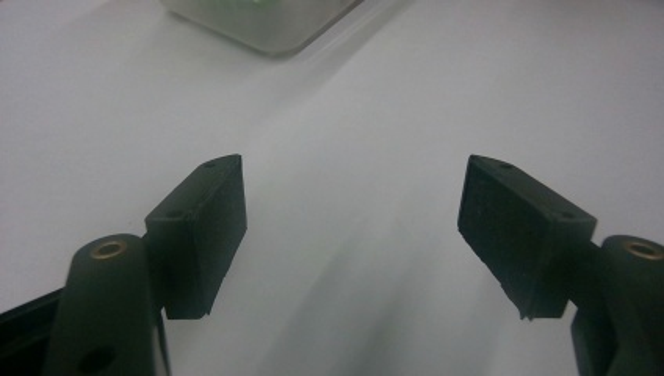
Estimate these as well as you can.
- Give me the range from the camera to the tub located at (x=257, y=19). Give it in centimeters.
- 19.6 cm, roughly.
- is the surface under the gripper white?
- Yes, the surface is white or very pale grey.
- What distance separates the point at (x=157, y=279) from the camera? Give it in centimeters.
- Looks like 7.5 cm.
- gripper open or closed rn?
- Open
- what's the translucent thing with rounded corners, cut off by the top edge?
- It looks like a plastic tub or container.
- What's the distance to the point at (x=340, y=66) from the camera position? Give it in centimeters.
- It's about 21.1 cm away.
